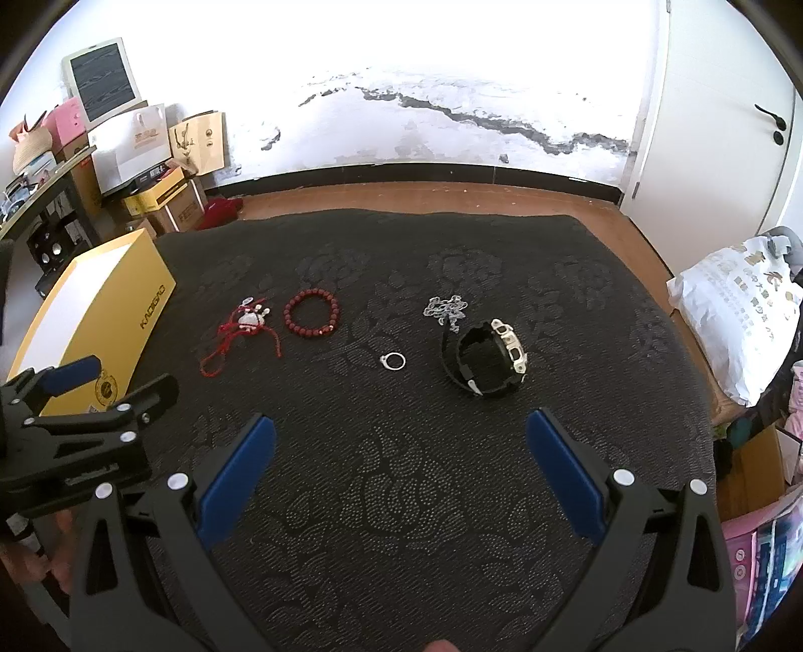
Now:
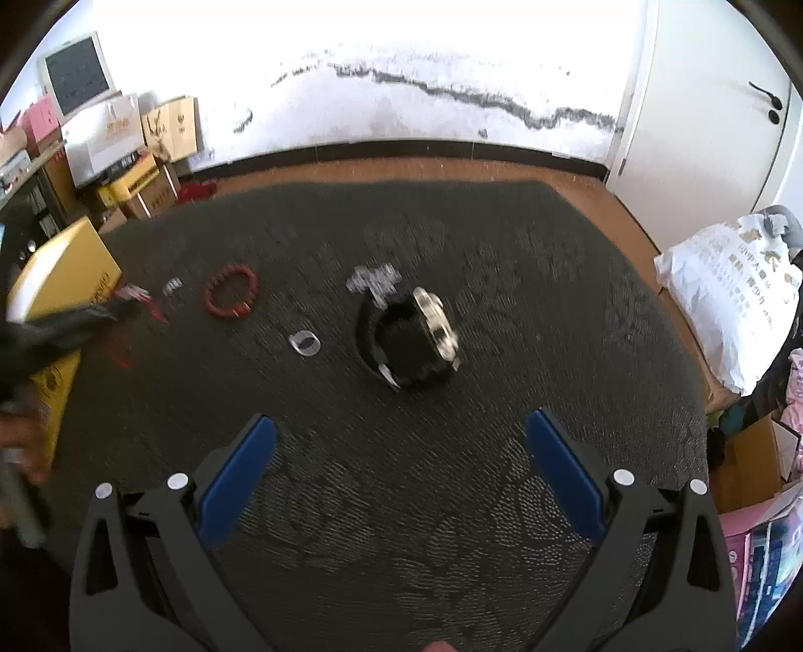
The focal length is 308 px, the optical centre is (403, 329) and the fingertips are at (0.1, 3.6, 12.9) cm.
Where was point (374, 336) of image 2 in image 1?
[458, 356]
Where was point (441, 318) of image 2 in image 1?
[515, 341]
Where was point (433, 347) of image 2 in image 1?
[509, 364]
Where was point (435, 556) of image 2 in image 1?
[512, 531]
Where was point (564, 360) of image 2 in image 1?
[599, 375]
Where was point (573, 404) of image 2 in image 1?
[608, 410]
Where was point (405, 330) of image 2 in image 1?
[481, 350]
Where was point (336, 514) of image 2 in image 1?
[432, 502]
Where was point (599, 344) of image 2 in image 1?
[626, 361]
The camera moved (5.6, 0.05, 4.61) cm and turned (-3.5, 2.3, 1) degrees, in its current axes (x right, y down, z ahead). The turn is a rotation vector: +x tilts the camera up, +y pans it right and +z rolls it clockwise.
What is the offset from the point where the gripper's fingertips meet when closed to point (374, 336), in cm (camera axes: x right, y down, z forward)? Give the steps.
In image 1: (458, 356)
Lens distortion: small
Without the rotation = (458, 356) rotated by (3.5, -2.3, -1) degrees = (445, 336)
Disparity in x = 445 − 374 = 71 px
Pixels from centre = 445 − 403 = 42 px
Depth = (focal length × move right − pixels from centre × move ahead) / disparity = (308 × 5.6 − 42 × 4.61) / 71 = (1724.8 − 193.62) / 71 = 1531.18 / 71 = 21.6 cm
Right of the camera = (x − centre x) × depth / focal length = (374 − 403) × 21.6 / 308 = -2.0 cm
Down from the camera = (y − centre y) × depth / focal length = (336 − 329) × 21.6 / 308 = 0.5 cm
Offset = (right, down, depth) − fingertips = (-2.0, 0.5, 21.6) − (0.1, 3.6, 12.9) = (-2.1, -3.1, 8.7) cm
Between the fingers? no
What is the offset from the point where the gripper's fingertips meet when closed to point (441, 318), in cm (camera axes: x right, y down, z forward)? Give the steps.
In image 1: (515, 341)
Lens distortion: too large to triangulate
Estimated depth ≈ 18.6 cm
Right of the camera = (x − centre x) × depth / focal length = (441 − 403) × 18.6 / 308 = 2.3 cm
Down from the camera = (y − centre y) × depth / focal length = (318 − 329) × 18.6 / 308 = -0.7 cm
Offset = (right, down, depth) − fingertips = (2.3, -0.7, 18.6) − (0.1, 3.6, 12.9) = (2.2, -4.3, 5.7) cm
Between the fingers? no
